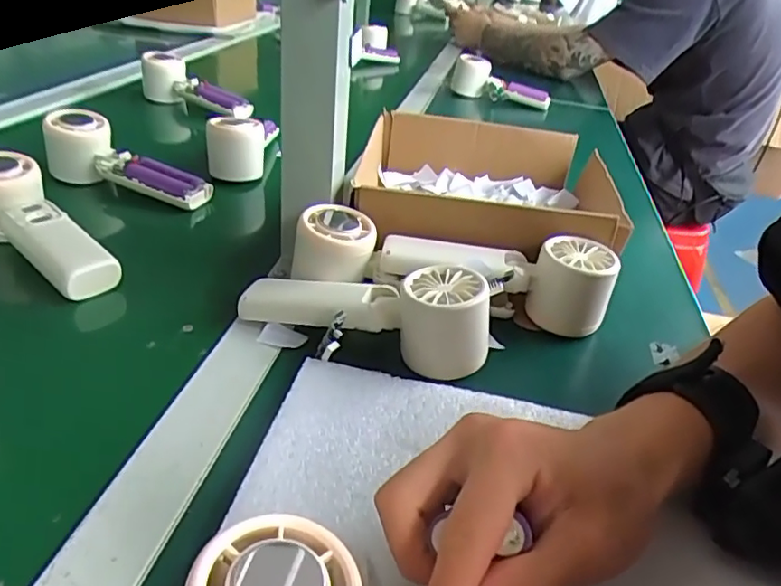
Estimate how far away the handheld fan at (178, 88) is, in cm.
82.6
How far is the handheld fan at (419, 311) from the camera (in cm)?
38.0
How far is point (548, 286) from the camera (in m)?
0.409
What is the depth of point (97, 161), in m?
0.550
